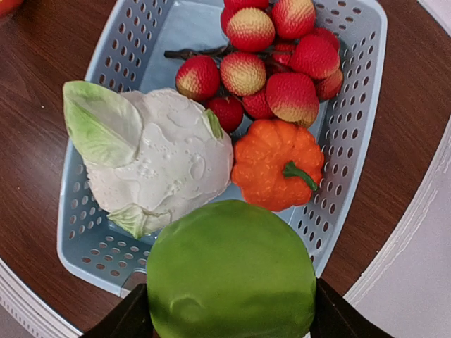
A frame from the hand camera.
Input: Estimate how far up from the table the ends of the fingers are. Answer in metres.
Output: Around 0.149 m.
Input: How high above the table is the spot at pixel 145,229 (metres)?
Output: Around 0.065 m.
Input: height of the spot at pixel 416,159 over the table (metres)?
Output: Around 0.000 m.
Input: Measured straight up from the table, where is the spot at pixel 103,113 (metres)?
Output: Around 0.093 m.
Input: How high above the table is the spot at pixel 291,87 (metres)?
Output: Around 0.072 m.
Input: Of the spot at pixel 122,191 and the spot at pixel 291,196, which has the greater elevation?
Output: The spot at pixel 122,191.
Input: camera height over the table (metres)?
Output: Around 0.236 m.
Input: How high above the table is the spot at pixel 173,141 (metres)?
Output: Around 0.075 m.
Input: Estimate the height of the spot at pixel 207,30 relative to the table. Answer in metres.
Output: Around 0.000 m.
